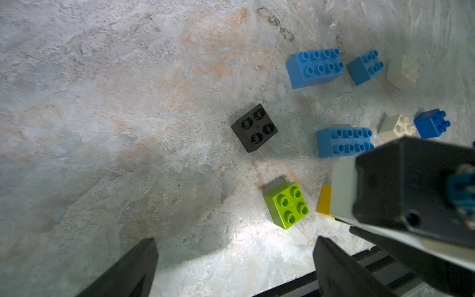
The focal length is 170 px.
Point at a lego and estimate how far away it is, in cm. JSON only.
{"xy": [343, 141], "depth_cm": 19.2}
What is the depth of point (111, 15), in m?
0.149
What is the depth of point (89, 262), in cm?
12.4
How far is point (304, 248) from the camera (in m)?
0.181
